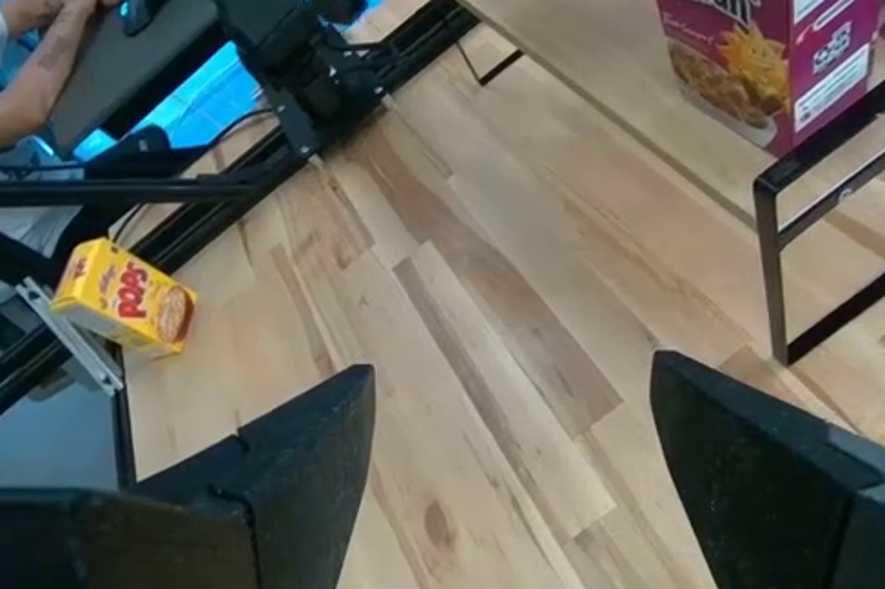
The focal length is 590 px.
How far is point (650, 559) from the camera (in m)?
0.340
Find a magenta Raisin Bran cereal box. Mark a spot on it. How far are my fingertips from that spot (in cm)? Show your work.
Where the fingertips would meet: at (511, 376), depth ≈ 10.9 cm
Magenta Raisin Bran cereal box: at (768, 11), depth ≈ 19.7 cm
Forward = object depth − fingertip depth = 19.7 − 10.9 = 8.8 cm
Right of the fingertips ≈ 9.6 cm
Down from the fingertips ≈ -10.8 cm
Total distance = √(forward² + right² + down²) = √(8.8² + 9.6² + (-10.8)²) = 16.9 cm
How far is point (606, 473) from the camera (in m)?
0.374
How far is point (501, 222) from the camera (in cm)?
51.6
